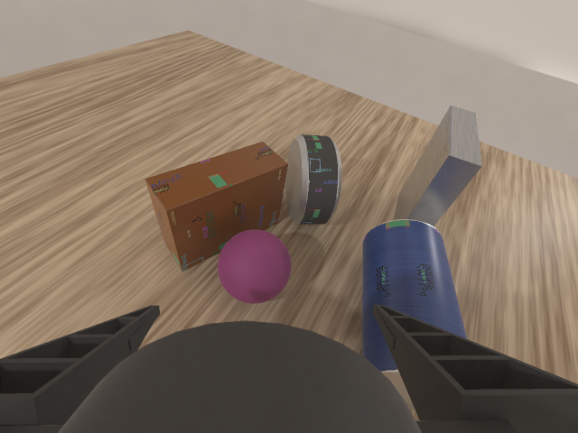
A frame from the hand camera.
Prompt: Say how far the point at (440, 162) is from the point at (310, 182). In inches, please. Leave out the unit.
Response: 4.0

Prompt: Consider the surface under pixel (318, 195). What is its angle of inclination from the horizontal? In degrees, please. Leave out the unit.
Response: 66

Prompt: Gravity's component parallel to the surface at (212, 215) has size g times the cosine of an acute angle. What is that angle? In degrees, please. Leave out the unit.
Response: 0

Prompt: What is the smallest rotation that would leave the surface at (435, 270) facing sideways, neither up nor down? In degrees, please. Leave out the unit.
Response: 78

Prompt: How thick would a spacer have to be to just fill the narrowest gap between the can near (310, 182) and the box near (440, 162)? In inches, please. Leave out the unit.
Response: 2.5

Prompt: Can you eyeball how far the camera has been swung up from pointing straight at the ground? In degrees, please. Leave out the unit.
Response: 43

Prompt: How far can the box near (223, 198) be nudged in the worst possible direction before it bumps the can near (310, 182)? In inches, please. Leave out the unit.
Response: 0.5

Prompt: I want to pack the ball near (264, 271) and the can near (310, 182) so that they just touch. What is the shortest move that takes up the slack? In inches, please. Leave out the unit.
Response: 1.3

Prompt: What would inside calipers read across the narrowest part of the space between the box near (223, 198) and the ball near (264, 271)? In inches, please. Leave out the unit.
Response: 0.6

